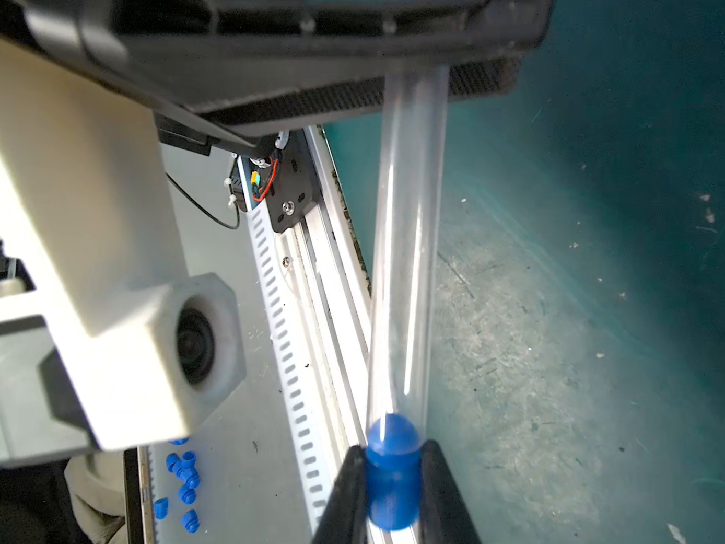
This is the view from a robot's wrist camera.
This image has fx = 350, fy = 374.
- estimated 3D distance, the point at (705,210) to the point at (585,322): 0.071 metres
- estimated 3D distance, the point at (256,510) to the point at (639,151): 0.425 metres
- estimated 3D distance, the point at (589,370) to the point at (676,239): 0.073 metres
